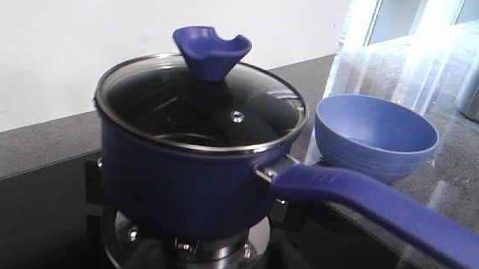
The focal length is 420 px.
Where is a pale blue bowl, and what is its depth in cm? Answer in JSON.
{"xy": [371, 136], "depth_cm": 58.6}
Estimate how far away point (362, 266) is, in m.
0.403
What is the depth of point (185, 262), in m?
0.348
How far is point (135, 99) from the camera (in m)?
0.318
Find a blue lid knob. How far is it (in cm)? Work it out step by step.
Pixel: (211, 55)
Edge pixels: (181, 53), (246, 53)
Size in the image = 246 - 181 = 65 px
Real size ~ 4.7 cm
Distance = focal length * real size / size in the image = 420 * 4.7 / 65 = 30.4 cm
